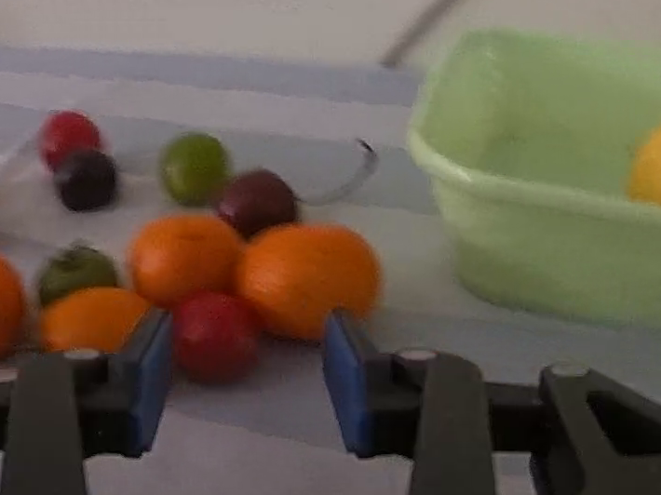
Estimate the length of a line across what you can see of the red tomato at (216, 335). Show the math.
True span ≈ 2.6 cm
Edges: (216, 292), (216, 384)
Span in pixels = 384 − 292 = 92 px
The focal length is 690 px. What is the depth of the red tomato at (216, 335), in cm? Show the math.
Depth = focal length × true span ÷ span in pixels = 690 × 2.6 ÷ 92 = 19.5 cm
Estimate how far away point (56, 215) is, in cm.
27.4
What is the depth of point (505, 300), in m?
0.211
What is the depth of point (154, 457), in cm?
16.7
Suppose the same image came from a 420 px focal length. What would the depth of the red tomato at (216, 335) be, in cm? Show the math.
Depth = focal length × true span ÷ span in pixels = 420 × 2.6 ÷ 92 = 11.9 cm
